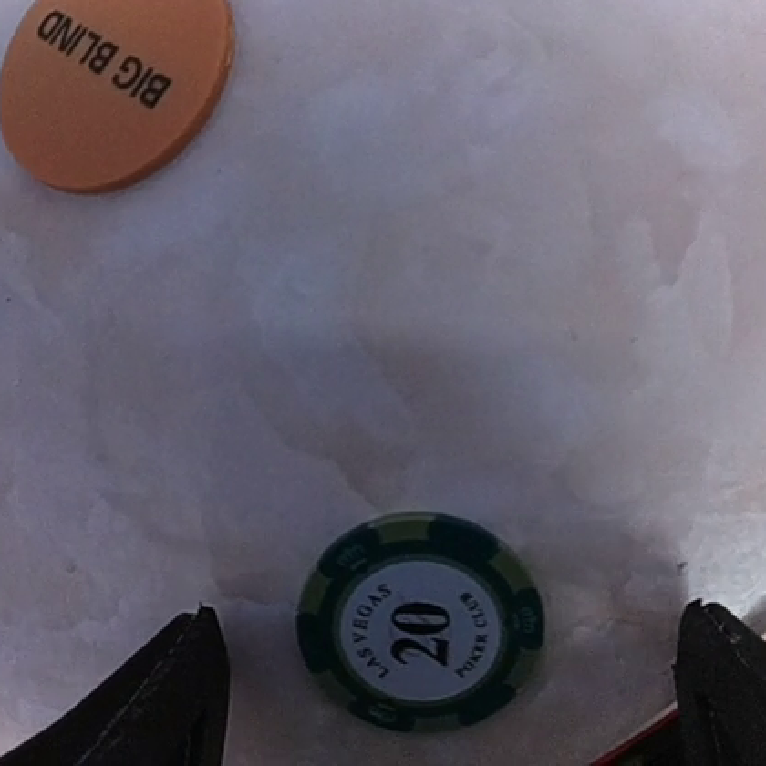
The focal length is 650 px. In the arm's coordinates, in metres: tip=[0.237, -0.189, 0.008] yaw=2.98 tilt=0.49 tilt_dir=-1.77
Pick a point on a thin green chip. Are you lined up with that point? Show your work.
Thin green chip: pixel (422, 615)
Going straight down, the gripper lands at: (449, 645)
Offset right in the picture ≈ -0.004 m
Offset up in the picture ≈ 0.006 m
Picture right, in the arm's axes = (cos(yaw), sin(yaw)) = (cos(2.98), sin(2.98)) = (-0.987, 0.161)
Picture up, in the arm's axes = (-sin(yaw), cos(yaw)) = (-0.161, -0.987)
Move = offset right × picture right + offset up × picture up = -0.004 × (-0.987, 0.161) + 0.006 × (-0.161, -0.987) = (0.003, -0.007) m
Goal = tip + move = (0.237, -0.189) + (0.003, -0.007) = (0.240, -0.196) m
Distance to move = √(0.003² + (-0.007)²) = 0.008 m
Lined up (within 0.02 m)? 0.008 < 0.02, so yes
